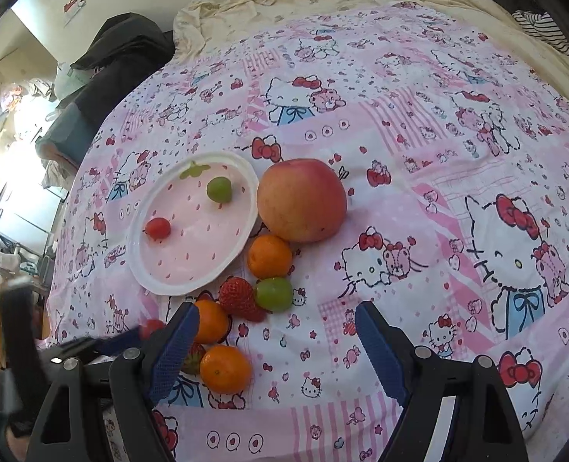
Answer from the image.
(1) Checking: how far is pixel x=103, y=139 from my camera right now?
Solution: 41.8 cm
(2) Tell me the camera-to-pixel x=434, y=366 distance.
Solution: 6.1 cm
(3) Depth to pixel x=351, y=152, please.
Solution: 24.8 cm
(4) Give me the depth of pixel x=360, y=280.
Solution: 18.4 cm
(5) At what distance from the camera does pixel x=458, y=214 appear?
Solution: 17.4 cm
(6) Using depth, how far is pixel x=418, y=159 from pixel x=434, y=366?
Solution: 21.6 cm
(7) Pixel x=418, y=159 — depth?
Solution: 21.5 cm
